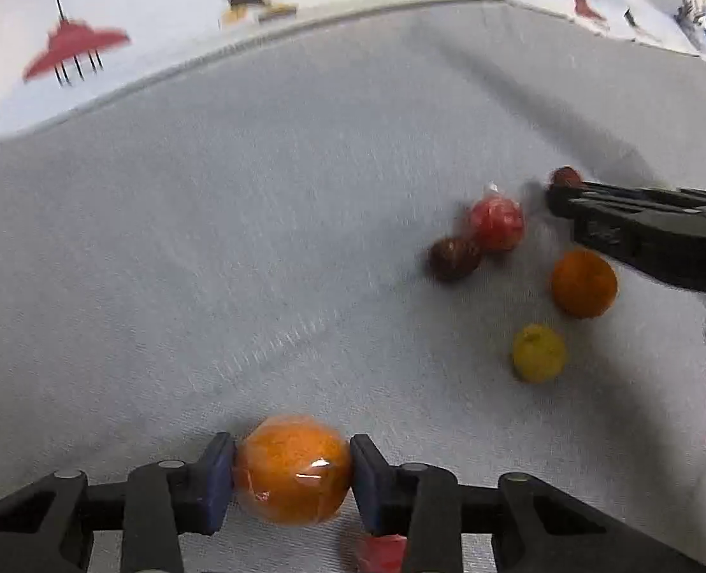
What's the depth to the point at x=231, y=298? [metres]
About 0.193 metres.
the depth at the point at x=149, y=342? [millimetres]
About 176 millimetres.
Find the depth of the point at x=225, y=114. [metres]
About 0.247 metres.
